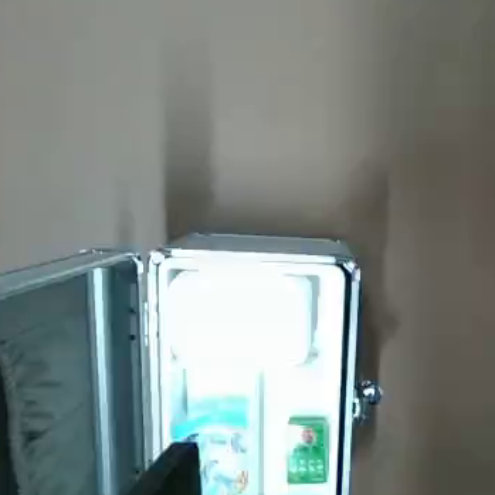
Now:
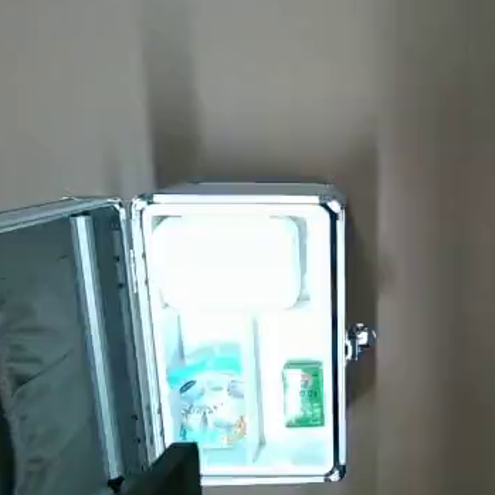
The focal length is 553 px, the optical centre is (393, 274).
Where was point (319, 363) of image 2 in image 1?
[324, 419]
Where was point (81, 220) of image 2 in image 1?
[98, 272]
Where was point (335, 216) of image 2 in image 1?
[350, 276]
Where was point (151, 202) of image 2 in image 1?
[168, 256]
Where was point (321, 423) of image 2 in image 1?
[323, 480]
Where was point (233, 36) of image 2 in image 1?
[252, 96]
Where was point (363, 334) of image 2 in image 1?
[370, 391]
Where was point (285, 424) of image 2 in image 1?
[287, 480]
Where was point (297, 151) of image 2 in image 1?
[308, 207]
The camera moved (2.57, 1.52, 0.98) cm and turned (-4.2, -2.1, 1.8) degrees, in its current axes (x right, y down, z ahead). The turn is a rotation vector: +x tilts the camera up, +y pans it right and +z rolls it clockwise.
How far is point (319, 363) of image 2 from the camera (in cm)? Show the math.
Same point in image 1: (324, 419)
Lens distortion: small
Corrected for the turn = (324, 419) rotated by (4.2, 2.1, -1.8) degrees = (349, 378)
Parallax in x = 349 - 319 = 30 px
Pixels from centre = 349 - 393 = -44 px
Depth = (focal length · move right - pixels from centre · move ahead) / parallax = (553 · 2.57 - (-44) · 0.98) / 30 = (1421.21 - (-43.12)) / 30 = 1464.33 / 30 = 48.8 cm
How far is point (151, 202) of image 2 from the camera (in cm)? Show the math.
Same point in image 1: (168, 256)
Lens distortion: small
Corrected for the turn = (168, 256) rotated by (4.2, 2.1, -1.8) degrees = (189, 223)
Parallax in x = 189 - 151 = 38 px
Pixels from centre = 189 - 393 = -204 px
Depth = (focal length · move right - pixels from centre · move ahead) / parallax = (553 · 2.57 - (-204) · 0.98) / 38 = (1421.21 - (-199.92)) / 38 = 1621.13 / 38 = 42.7 cm
